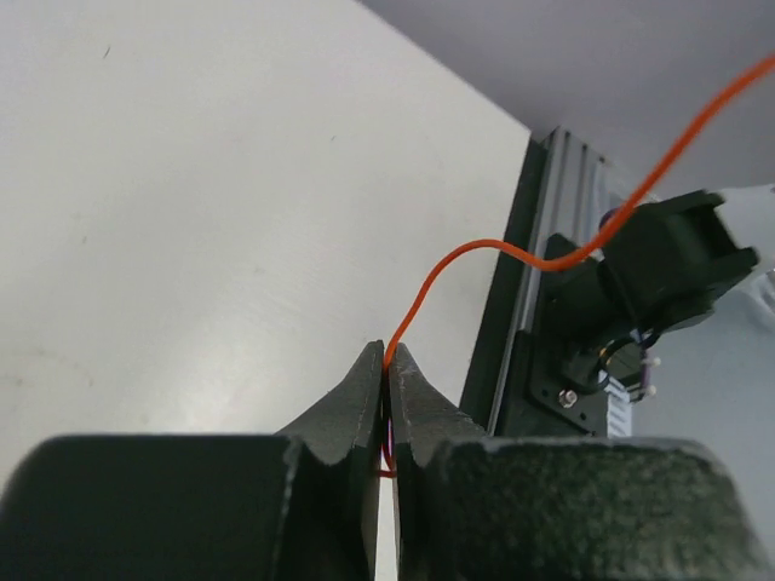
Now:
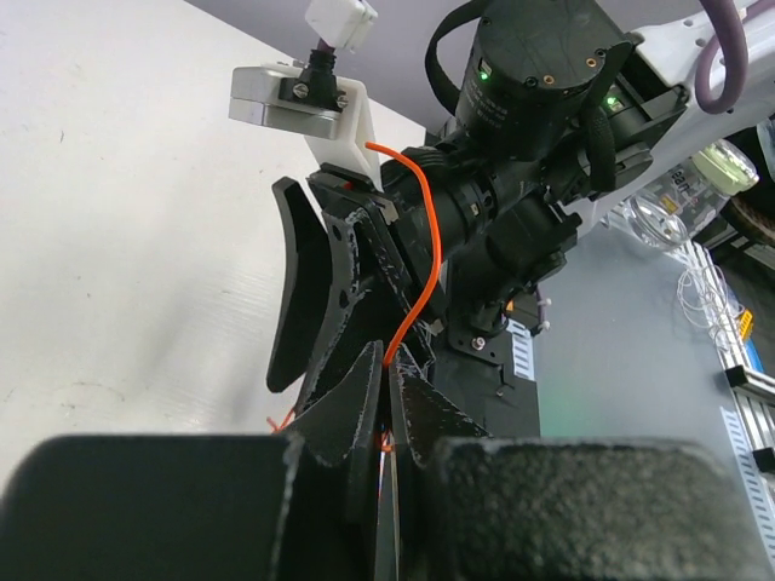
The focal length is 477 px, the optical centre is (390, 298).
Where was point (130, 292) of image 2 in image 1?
[137, 248]
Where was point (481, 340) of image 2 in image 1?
[572, 395]
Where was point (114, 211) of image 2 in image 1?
[144, 148]
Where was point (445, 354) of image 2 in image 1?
[522, 404]
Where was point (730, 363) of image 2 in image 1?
out of view
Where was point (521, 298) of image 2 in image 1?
[623, 350]
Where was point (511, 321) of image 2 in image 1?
[611, 379]
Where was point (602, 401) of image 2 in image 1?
hidden
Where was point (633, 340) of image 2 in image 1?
[756, 431]
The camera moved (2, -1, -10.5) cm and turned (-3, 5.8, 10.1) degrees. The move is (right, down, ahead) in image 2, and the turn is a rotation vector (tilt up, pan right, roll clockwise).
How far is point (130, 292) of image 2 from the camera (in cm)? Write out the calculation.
In image 1: (137, 248)
Lens distortion: small
With the camera's turn undone = (137, 248) rotated by (3, -5.8, -10.1) degrees = (63, 272)
Disparity in x = 63 - 130 = -67 px
Pixels from centre = 63 - 390 = -327 px
Depth = (focal length * move right - pixels from centre * move ahead) / disparity = (477 * 2 - (-327) * (-10.5)) / (-67) = (954 - 3433.5) / (-67) = -2479.5 / (-67) = 37.0 cm
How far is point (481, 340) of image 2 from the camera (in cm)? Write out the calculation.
In image 1: (572, 395)
Lens distortion: small
With the camera's turn undone = (572, 395) rotated by (3, -5.8, -10.1) degrees = (529, 339)
Disparity in x = 529 - 481 = 48 px
Pixels from centre = 529 - 390 = 139 px
Depth = (focal length * move right - pixels from centre * move ahead) / disparity = (477 * 2 - 139 * (-10.5)) / 48 = (954 - (-1459.5)) / 48 = 2413.5 / 48 = 50.3 cm
